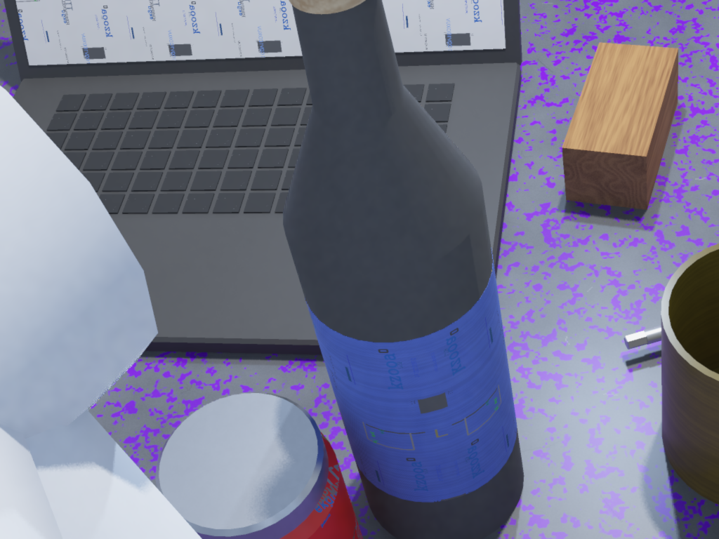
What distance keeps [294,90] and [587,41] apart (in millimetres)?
189

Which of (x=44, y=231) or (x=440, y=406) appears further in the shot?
(x=440, y=406)

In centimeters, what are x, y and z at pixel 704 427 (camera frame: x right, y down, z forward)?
(14.7, 6.7, 54.8)

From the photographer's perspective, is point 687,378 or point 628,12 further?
point 628,12

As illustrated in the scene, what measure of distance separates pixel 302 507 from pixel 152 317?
0.24m

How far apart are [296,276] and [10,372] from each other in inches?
18.01

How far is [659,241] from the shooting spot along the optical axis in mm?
696

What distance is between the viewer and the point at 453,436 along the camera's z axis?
0.53 meters

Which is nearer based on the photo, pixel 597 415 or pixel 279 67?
pixel 597 415

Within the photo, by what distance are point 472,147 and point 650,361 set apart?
180 mm

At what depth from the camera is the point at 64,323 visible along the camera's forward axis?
10.24 inches

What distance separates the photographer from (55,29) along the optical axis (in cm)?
85.9

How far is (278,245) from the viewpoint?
0.73m

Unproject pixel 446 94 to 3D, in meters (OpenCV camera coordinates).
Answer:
(0.054, -0.107, 0.790)

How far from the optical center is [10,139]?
9.91 inches

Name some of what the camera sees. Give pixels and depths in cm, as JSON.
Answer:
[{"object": "block", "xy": [621, 125], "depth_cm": 70.4}]

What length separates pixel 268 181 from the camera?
0.76 metres

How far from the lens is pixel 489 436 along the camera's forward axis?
545 millimetres
